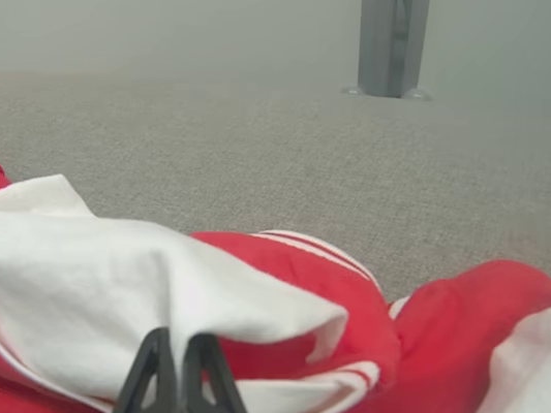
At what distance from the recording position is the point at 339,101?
0.393 meters

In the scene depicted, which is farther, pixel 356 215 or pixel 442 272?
pixel 356 215

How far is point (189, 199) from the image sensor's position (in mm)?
280

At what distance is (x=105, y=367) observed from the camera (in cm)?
11.0

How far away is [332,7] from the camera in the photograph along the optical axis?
0.661 metres

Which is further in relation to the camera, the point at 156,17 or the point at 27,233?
the point at 156,17

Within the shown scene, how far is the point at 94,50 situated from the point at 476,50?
56.7cm

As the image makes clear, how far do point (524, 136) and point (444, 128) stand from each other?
0.140 ft

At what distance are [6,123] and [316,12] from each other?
16.12 inches

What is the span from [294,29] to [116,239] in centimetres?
62.1

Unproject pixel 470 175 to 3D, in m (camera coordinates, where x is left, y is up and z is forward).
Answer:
(-0.097, 0.014, 0.289)

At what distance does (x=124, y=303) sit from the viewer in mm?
110

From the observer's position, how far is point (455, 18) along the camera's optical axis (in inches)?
24.48

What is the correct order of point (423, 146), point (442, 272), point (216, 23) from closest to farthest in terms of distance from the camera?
point (442, 272) < point (423, 146) < point (216, 23)

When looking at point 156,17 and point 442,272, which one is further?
point 156,17

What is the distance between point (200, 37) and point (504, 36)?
375mm

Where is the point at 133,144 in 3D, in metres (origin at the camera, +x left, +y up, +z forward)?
(0.095, 0.043, 0.343)

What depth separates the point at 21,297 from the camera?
123 millimetres

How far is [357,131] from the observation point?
0.341 m

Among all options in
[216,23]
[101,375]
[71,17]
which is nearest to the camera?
[101,375]

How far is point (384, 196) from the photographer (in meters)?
0.274

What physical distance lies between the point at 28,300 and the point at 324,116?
27.6cm

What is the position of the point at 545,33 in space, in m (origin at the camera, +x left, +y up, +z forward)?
(-0.260, 0.166, 0.591)
